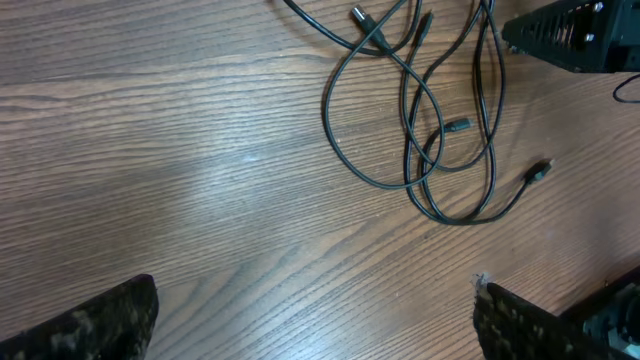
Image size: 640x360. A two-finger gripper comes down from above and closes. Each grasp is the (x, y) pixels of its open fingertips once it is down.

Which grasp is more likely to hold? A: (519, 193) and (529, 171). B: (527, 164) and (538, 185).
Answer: B

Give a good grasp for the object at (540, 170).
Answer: [[519, 172], [529, 192]]

